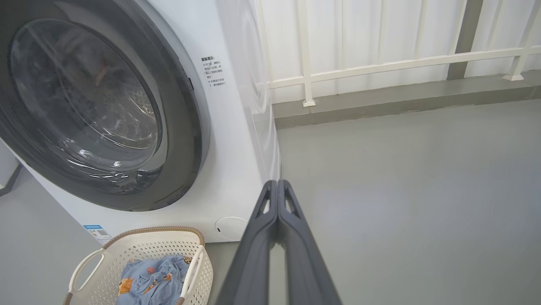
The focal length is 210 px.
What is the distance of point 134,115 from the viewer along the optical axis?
0.44 m

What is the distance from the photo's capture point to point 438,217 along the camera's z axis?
1.794 ft

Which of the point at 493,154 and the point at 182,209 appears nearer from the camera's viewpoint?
the point at 182,209

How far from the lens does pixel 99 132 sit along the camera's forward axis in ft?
1.53

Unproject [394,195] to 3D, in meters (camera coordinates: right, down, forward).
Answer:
(0.386, 0.135, 0.640)

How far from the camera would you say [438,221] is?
539 millimetres

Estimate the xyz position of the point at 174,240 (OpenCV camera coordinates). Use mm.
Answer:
(-241, 226, 528)

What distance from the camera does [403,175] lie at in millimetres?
705

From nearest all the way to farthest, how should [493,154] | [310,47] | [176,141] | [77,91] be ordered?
1. [176,141]
2. [77,91]
3. [493,154]
4. [310,47]

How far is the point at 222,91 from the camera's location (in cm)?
34.5

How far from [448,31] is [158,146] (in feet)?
4.41

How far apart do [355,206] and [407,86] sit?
0.92m

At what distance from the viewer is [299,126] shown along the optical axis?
3.721 feet

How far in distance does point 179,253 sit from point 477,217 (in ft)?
2.60

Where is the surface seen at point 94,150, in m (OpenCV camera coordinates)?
(-0.398, -0.003, 0.463)

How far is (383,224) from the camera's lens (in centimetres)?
56.4

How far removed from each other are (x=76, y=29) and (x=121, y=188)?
0.30m

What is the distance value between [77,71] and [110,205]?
29.2 cm

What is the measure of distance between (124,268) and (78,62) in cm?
49.7

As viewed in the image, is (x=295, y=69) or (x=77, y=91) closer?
(x=77, y=91)

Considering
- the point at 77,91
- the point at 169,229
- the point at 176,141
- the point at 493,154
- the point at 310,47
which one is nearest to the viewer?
the point at 176,141

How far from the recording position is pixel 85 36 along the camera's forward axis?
330 mm

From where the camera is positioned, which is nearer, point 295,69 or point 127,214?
point 127,214
